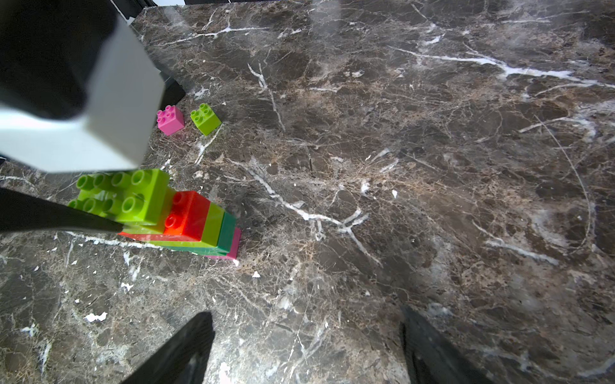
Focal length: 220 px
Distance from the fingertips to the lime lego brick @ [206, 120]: 30 centimeters.
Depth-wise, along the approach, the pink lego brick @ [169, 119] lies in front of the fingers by 28 centimeters.
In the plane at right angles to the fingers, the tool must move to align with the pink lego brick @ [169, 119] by 21 centimeters left and 4 centimeters up.
